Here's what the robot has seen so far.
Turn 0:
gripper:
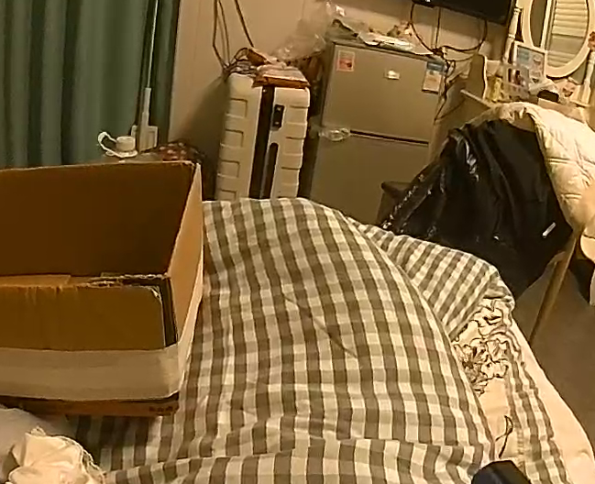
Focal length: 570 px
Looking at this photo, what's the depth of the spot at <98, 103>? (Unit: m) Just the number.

2.20

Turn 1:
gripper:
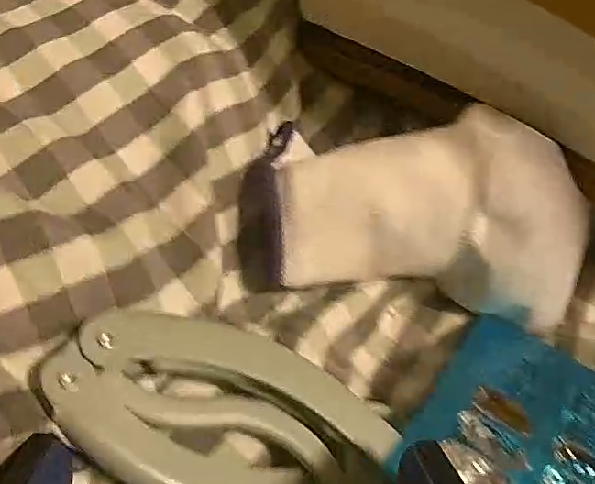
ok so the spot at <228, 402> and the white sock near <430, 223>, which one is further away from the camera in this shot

white sock near <430, 223>

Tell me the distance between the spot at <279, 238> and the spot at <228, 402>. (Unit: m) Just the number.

0.06

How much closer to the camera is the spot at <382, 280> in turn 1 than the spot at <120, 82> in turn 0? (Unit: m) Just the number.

1.98

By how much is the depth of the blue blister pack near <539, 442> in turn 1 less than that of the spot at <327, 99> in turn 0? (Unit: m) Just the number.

1.71

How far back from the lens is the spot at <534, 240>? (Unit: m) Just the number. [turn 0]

1.20

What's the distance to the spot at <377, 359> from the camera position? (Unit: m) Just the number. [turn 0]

0.41

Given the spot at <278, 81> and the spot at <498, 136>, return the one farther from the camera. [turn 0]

spot at <278, 81>

